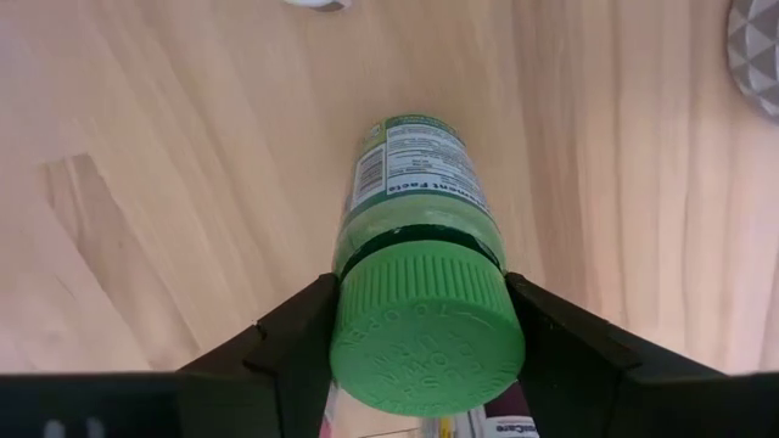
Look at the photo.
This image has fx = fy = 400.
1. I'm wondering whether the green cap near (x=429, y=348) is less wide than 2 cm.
no
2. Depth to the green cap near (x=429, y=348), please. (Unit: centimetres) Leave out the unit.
8.4
